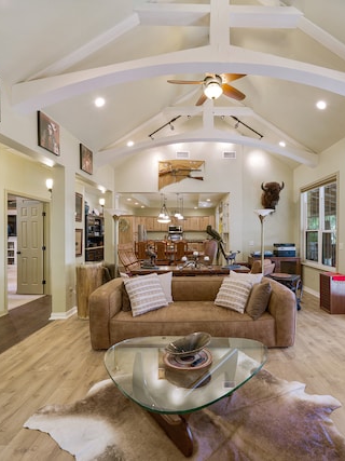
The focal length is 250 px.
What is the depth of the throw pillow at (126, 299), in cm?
301.7
